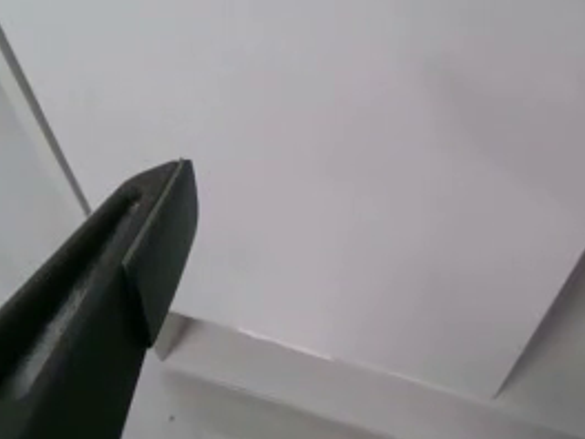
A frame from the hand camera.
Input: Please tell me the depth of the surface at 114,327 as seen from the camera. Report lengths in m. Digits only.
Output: 0.097
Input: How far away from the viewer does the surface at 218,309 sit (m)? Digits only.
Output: 0.466
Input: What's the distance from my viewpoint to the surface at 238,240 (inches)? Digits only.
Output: 15.2
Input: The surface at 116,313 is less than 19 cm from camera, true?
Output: Yes.
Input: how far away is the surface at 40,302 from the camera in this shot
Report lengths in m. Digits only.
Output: 0.092
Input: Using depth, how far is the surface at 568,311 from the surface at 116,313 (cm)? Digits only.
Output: 41.4
